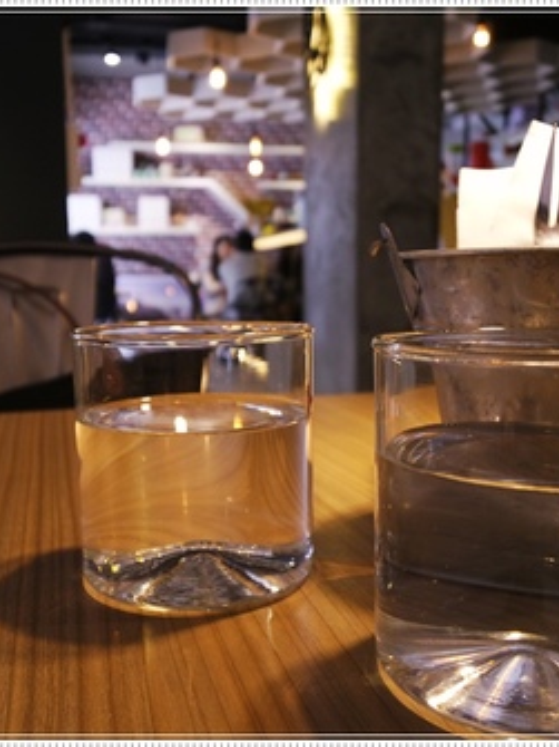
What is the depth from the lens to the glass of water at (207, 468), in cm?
26.6
